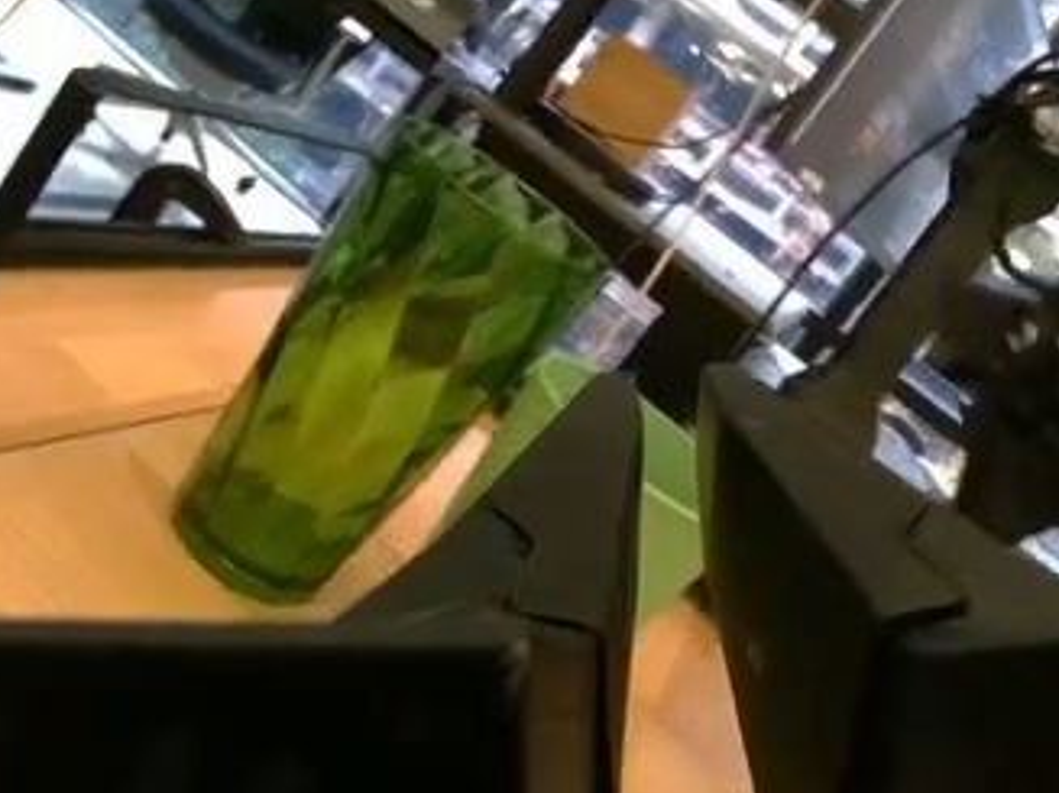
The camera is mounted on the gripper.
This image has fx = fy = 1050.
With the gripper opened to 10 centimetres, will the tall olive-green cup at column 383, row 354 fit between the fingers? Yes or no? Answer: Yes
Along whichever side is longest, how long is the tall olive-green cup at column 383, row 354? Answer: My estimate is 17.5 centimetres.
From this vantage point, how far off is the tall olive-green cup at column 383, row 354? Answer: Its depth is about 34.0 centimetres.
